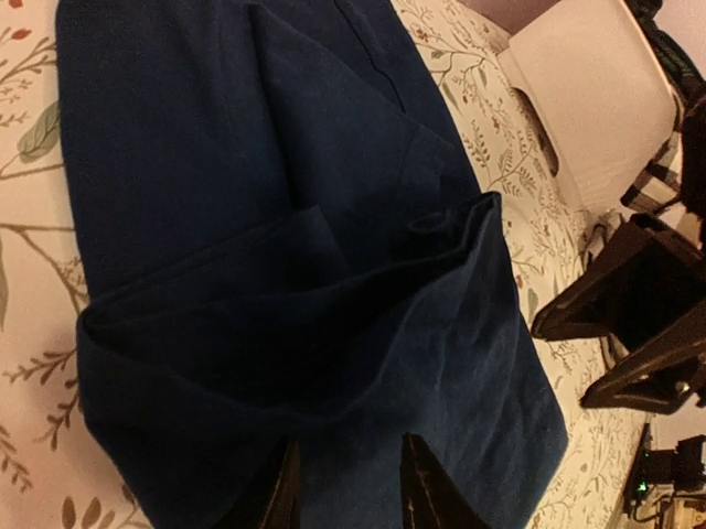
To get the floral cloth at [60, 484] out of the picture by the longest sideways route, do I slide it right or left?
right

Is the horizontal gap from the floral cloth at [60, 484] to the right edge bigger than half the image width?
yes

